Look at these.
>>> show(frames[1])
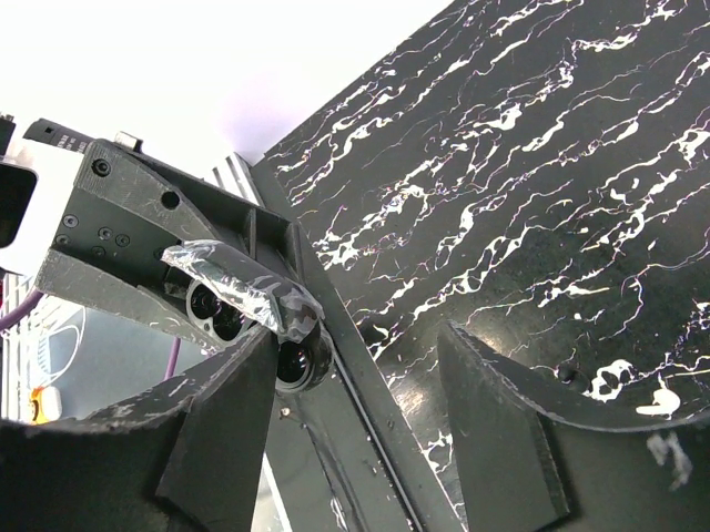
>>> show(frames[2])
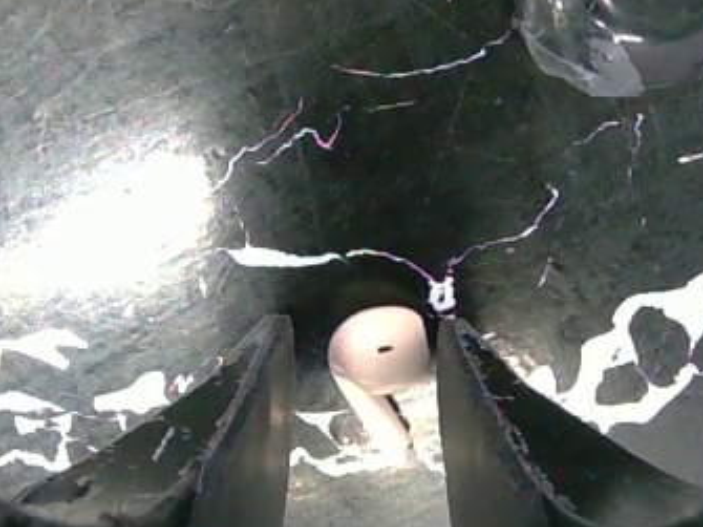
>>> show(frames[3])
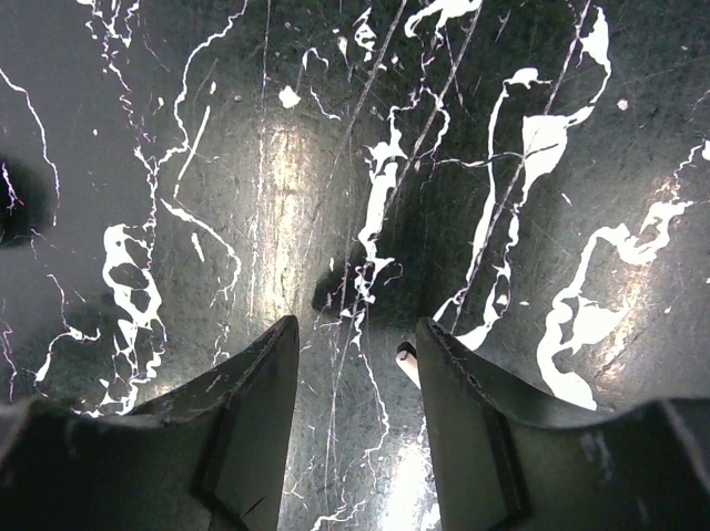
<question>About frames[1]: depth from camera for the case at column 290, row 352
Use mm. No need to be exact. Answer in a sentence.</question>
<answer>It's about 153 mm away.</answer>
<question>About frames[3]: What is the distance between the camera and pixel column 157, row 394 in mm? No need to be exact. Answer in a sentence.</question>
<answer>That's 191 mm.</answer>
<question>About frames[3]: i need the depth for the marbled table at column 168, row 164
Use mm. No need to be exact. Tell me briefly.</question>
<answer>155 mm.</answer>
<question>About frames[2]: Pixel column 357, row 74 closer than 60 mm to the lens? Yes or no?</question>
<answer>No.</answer>
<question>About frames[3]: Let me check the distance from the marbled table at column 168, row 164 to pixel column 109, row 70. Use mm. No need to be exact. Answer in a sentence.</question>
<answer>I'd say 36 mm.</answer>
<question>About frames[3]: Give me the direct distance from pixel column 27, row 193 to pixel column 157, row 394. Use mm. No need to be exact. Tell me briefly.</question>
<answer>About 98 mm, straight-line.</answer>
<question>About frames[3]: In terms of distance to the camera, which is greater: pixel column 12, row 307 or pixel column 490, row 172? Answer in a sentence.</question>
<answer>Pixel column 12, row 307 is farther.</answer>
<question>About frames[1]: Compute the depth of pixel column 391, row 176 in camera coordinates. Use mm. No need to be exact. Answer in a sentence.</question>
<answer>I'd estimate 566 mm.</answer>
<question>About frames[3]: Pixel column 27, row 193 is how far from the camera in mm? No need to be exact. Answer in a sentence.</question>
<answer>The depth is 171 mm.</answer>
